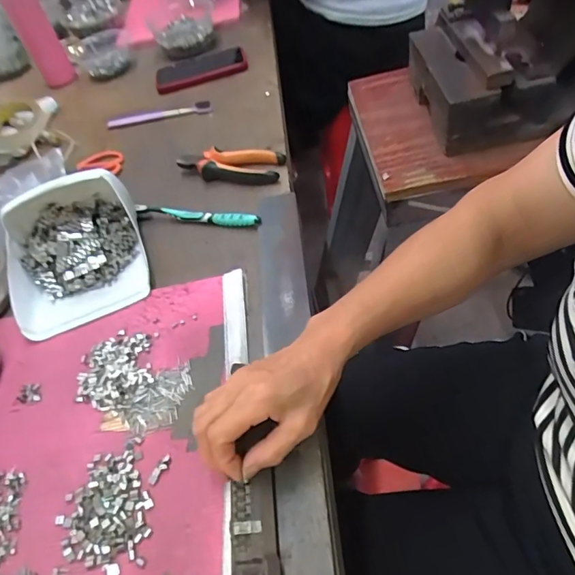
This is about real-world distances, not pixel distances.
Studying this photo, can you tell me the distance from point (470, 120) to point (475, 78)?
0.051 m

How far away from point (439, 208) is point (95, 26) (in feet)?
3.037

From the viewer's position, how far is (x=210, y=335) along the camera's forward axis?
0.453 m

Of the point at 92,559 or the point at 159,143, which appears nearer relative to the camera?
the point at 92,559

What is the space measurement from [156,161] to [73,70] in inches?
16.52

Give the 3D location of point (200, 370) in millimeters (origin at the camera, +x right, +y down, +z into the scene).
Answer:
(-83, 79, 435)

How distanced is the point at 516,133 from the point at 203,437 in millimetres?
542

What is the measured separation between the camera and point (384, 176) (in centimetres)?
61.9

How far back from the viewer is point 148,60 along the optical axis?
927 mm

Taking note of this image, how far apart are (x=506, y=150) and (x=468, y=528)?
0.471m

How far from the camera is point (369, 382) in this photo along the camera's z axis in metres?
0.575

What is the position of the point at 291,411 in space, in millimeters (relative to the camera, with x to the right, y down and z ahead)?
(3, 92, 338)

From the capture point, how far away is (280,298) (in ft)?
1.565

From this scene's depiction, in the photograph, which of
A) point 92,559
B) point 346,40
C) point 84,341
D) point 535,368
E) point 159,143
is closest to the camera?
point 92,559

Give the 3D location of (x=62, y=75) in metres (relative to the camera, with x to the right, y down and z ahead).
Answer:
(-0.469, -0.442, 0.954)

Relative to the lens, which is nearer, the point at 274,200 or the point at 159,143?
the point at 274,200

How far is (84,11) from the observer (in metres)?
0.984

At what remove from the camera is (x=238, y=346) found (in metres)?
0.444

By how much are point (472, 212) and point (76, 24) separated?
3.379ft

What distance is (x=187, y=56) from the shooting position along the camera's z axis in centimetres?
88.6

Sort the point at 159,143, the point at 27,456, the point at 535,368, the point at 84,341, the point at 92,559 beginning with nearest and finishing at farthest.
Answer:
the point at 92,559, the point at 27,456, the point at 84,341, the point at 535,368, the point at 159,143

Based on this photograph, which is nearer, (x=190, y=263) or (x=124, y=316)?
(x=124, y=316)

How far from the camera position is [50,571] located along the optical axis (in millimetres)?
350
